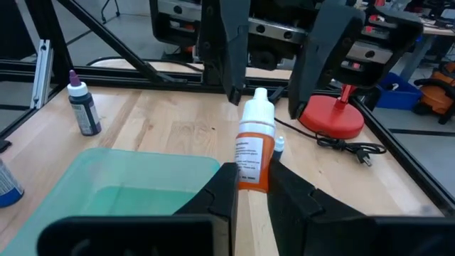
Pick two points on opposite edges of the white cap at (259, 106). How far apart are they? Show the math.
Actual size ≈ 1.4 cm
Endpoints: (245, 104), (273, 108)
Apparent size = √((273 − 245)² + (108 − 104)²) = 28 px
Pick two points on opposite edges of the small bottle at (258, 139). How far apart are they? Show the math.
Actual size ≈ 1.7 cm
Endpoints: (236, 139), (273, 140)
Apparent size = √((273 − 236)² + (140 − 139)²) = 37 px
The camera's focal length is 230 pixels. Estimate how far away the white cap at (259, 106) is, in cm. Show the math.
Distance = focal length × actual size / apparent size = 230 × 1.4 / 28 = 11.5 cm
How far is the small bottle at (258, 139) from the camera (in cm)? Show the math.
Distance = focal length × actual size / apparent size = 230 × 1.7 / 37 = 10.6 cm
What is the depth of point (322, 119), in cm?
48.2
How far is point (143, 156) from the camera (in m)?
0.31
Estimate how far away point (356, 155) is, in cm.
43.6
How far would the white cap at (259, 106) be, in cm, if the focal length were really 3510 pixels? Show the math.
Distance = focal length × actual size / apparent size = 3510 × 1.4 / 28 = 175.5 cm
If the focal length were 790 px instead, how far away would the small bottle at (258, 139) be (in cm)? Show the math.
Distance = focal length × actual size / apparent size = 790 × 1.7 / 37 = 36.3 cm
